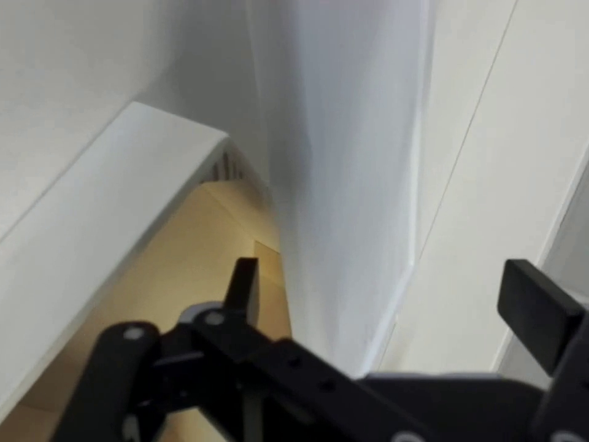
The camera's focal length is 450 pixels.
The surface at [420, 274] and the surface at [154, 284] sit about 32.1 cm from each other.
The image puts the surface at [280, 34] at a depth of 22.4 cm.
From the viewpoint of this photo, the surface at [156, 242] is 21.7 cm away.
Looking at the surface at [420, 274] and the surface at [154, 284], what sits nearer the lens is the surface at [154, 284].
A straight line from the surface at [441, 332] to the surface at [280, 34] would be 34.8 cm long.
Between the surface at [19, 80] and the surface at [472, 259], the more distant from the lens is the surface at [472, 259].
